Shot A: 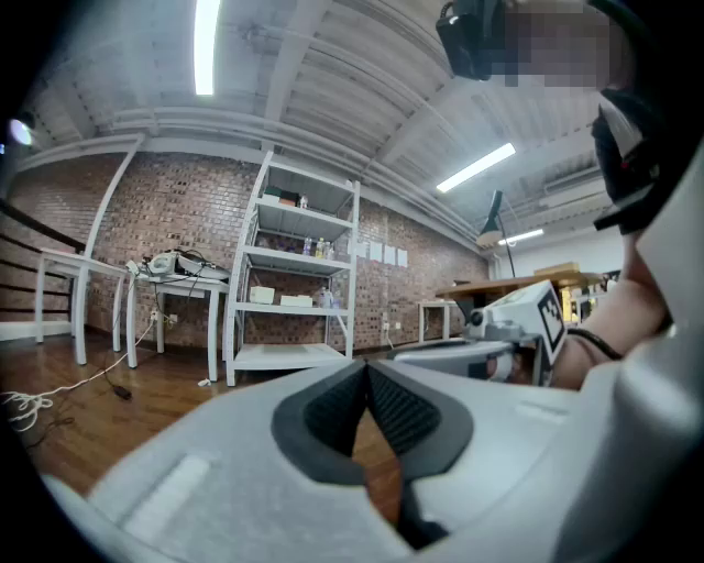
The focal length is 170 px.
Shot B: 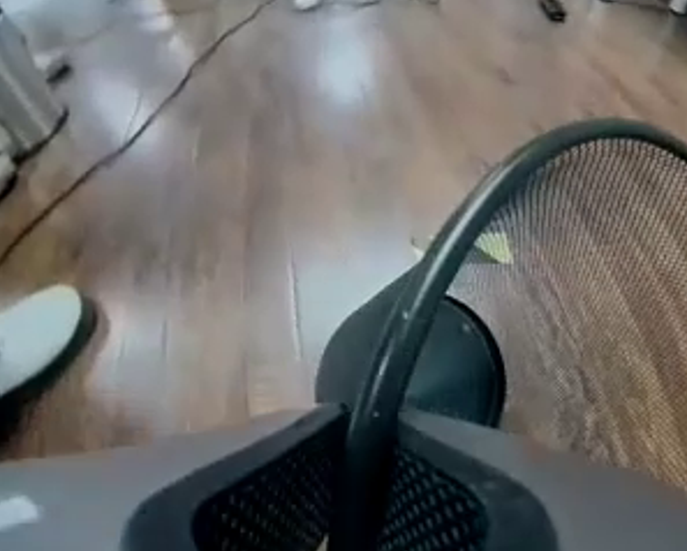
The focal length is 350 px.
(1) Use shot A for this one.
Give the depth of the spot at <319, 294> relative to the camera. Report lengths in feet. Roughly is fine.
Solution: approximately 6 ft
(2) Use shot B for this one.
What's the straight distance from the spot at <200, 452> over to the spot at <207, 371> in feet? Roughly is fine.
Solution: approximately 1 ft
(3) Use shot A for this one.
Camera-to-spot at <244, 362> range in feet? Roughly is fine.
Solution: approximately 3 ft
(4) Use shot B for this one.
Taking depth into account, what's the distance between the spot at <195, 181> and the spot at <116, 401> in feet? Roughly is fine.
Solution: approximately 1 ft
